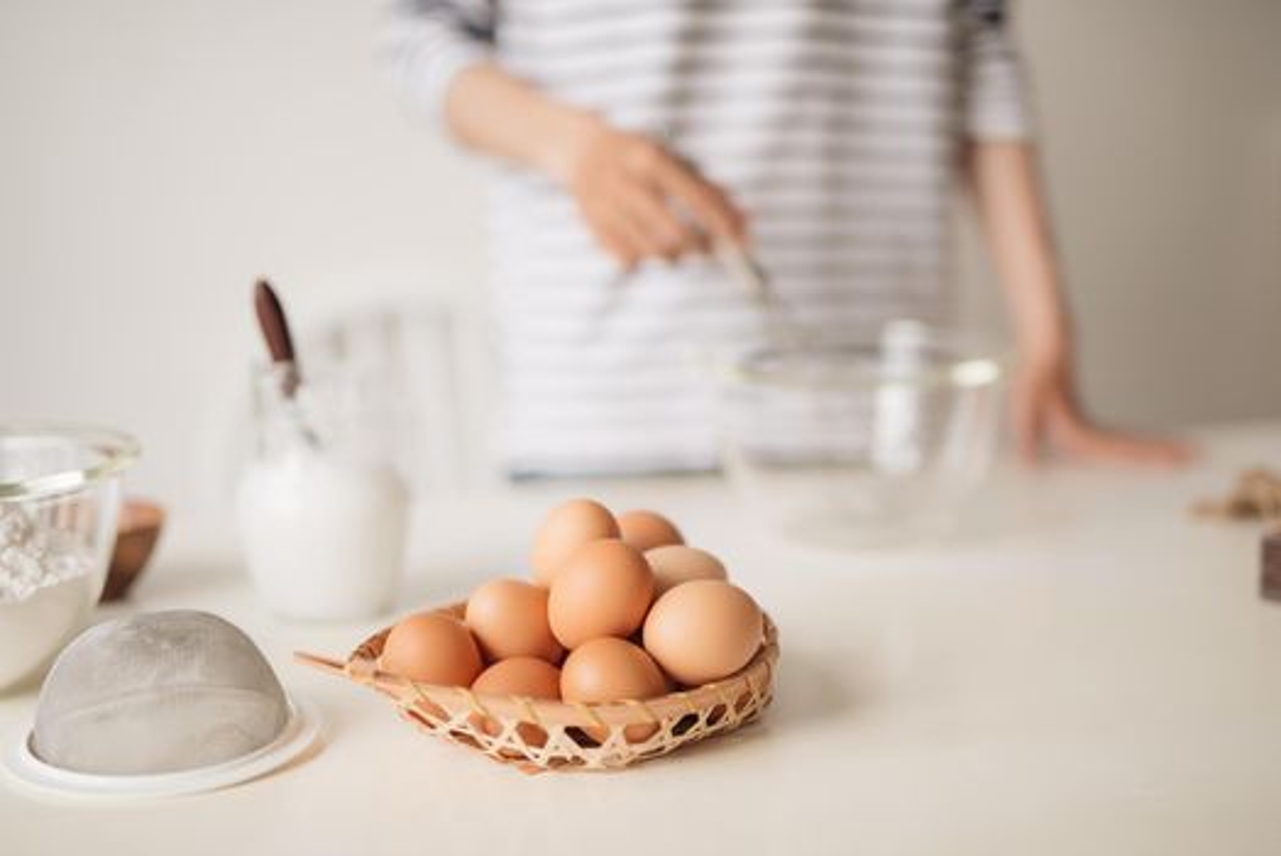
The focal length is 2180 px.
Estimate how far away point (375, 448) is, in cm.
125.4
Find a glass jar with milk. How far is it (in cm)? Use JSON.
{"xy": [323, 495], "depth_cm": 123.0}
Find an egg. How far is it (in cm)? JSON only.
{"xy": [702, 632], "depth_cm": 102.6}
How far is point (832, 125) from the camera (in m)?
1.806
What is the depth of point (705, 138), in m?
1.797
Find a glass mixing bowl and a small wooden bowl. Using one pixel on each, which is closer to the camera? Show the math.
Glass mixing bowl: pixel (861, 436), depth: about 144.8 cm
Small wooden bowl: pixel (133, 546), depth: about 128.8 cm
Comparison: 128.8 < 144.8
Closer: small wooden bowl
